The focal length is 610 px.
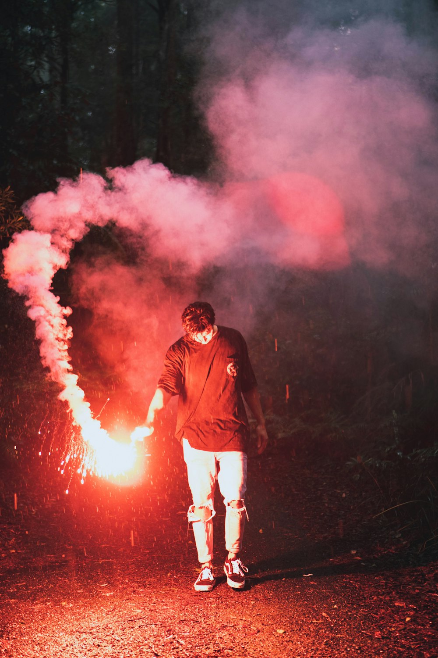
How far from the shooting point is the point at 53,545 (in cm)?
546

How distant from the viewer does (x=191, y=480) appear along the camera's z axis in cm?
435

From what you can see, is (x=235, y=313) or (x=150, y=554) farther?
(x=235, y=313)

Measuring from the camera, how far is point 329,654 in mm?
3346

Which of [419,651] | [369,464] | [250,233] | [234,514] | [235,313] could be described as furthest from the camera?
[235,313]

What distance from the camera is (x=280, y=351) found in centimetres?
1210

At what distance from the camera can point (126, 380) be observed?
10258mm

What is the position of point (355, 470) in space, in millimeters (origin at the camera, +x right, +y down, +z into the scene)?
(1740, 1795, 7777)

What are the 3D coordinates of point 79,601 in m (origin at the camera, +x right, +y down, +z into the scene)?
(-0.94, 1.83, 4.12)

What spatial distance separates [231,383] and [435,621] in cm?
196

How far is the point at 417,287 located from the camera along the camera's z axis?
29.2 feet

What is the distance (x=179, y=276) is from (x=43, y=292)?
131 inches

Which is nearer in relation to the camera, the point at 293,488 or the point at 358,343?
the point at 293,488

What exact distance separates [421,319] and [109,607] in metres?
6.39

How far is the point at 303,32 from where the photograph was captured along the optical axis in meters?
9.26

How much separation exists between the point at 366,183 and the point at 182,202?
277 centimetres

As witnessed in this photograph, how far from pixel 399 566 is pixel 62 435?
5516 mm

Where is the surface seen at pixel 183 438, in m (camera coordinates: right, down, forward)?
(-0.26, 0.79, 4.43)

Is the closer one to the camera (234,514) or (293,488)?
(234,514)

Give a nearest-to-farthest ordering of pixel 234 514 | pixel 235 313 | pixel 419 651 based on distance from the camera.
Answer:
1. pixel 419 651
2. pixel 234 514
3. pixel 235 313

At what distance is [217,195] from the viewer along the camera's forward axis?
998 centimetres

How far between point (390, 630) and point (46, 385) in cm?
617

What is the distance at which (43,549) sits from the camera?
533 centimetres
